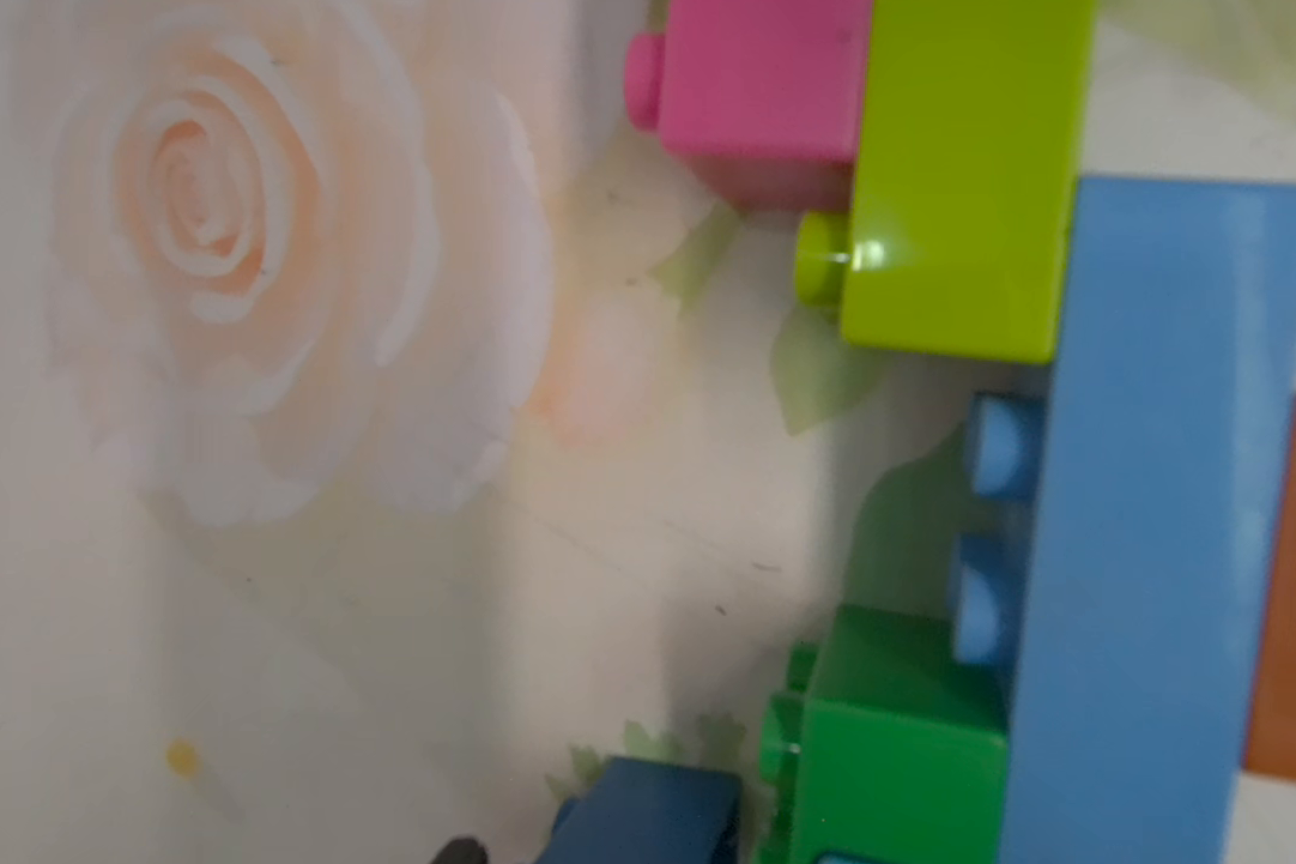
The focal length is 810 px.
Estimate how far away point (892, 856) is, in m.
0.080
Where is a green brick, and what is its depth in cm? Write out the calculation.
Pixel: (874, 859)
Endpoints: (778, 819), (996, 845)
Span in the image = sqrt((996 - 778)**2 + (845 - 819)**2) = 220 px
True span ~ 2.2 cm
Depth = focal length * true span / span in the image = 810 * 2.2 / 220 = 8.1 cm
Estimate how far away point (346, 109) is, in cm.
12.3
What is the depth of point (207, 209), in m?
0.130
